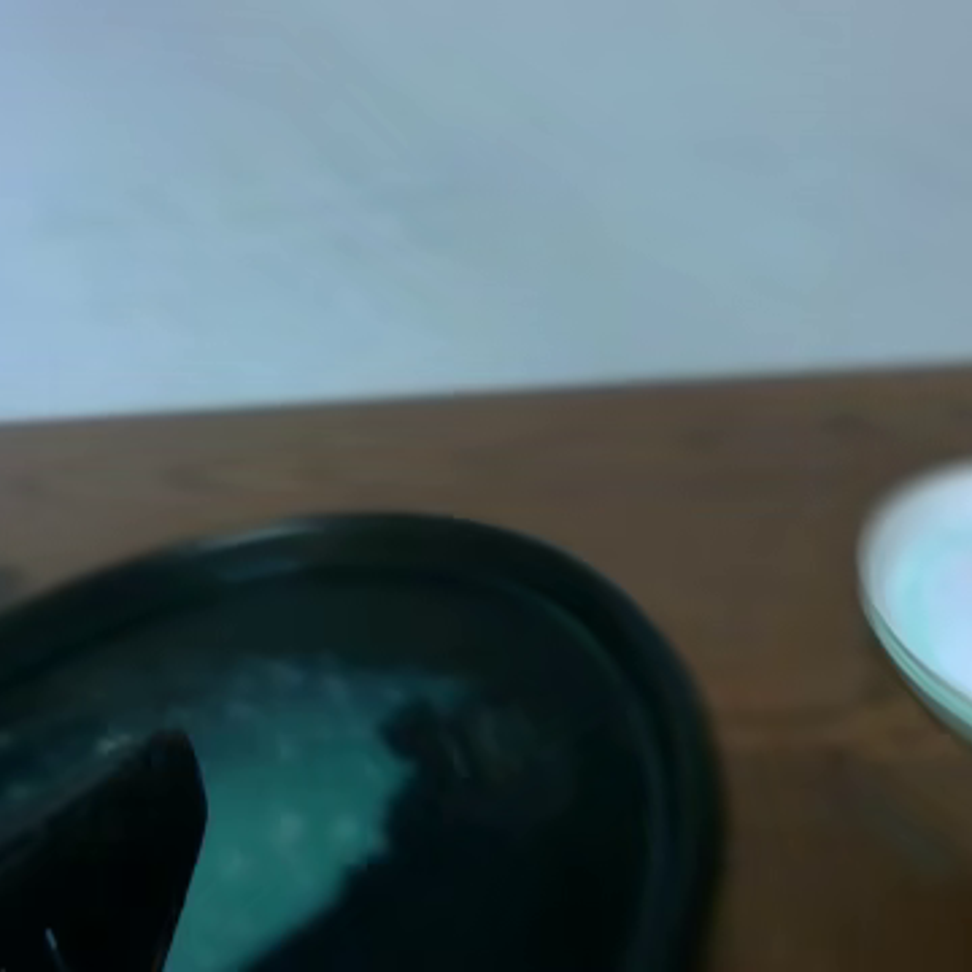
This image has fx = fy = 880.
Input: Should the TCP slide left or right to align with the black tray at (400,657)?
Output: left
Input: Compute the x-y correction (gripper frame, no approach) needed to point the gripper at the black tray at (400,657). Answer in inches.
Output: left: 3.8, down: 6.1
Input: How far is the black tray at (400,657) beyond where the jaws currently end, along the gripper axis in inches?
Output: 9.5
